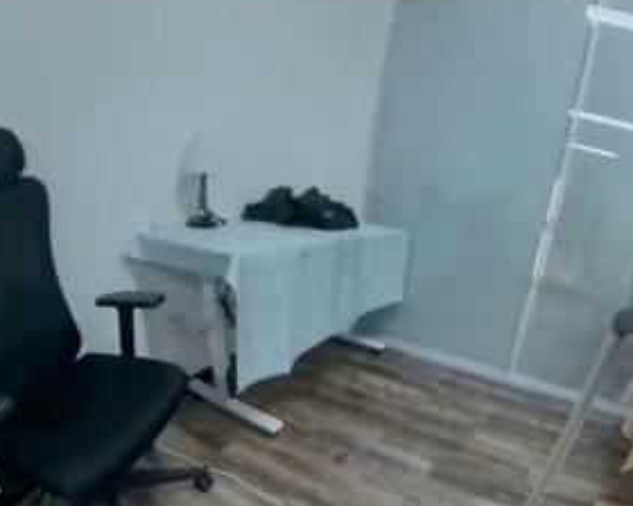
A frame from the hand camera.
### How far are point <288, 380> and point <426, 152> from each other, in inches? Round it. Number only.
56

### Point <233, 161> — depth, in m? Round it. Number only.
1.70

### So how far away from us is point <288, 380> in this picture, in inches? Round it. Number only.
68

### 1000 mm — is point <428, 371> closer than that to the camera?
no

